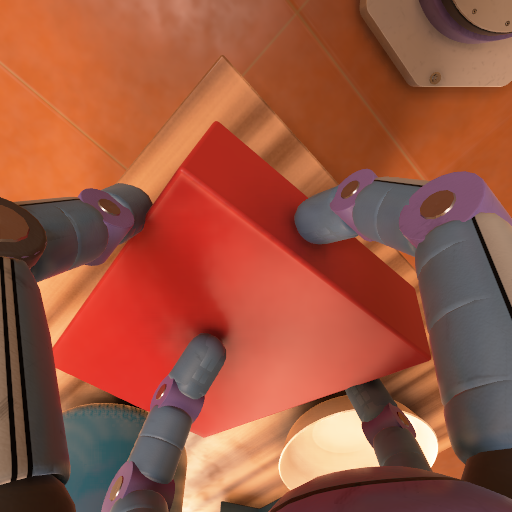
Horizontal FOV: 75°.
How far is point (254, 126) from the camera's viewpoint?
0.817ft

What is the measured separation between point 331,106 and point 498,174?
0.519 m

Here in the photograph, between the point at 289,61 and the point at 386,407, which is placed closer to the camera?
the point at 386,407

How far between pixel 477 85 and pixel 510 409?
38.14 inches

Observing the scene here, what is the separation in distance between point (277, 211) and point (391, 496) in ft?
0.401

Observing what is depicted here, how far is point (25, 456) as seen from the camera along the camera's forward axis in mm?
48

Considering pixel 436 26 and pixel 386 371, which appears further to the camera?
pixel 436 26

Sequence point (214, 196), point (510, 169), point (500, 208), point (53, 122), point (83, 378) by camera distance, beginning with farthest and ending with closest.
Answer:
point (510, 169) → point (53, 122) → point (83, 378) → point (214, 196) → point (500, 208)

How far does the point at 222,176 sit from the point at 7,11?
0.928 meters

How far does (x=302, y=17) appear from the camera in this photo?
2.424 feet

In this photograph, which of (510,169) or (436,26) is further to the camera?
(510,169)

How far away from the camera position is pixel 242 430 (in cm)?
40.9

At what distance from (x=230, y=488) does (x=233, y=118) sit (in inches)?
19.04

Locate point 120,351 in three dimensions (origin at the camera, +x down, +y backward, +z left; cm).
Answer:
(6.2, -21.5, 8.9)

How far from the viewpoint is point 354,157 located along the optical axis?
2.900 ft

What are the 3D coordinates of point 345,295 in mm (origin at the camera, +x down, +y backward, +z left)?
(17, -145, -39)

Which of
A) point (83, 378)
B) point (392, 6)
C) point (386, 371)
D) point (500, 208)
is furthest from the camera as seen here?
point (392, 6)

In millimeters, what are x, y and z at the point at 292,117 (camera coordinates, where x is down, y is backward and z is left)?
(-350, -833, -92)

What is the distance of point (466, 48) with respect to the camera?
0.739 m

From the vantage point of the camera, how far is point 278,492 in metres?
0.475

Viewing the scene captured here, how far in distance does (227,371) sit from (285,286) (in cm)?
9.0

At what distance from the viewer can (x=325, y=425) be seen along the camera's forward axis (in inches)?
15.75

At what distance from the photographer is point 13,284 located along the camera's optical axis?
0.066 metres
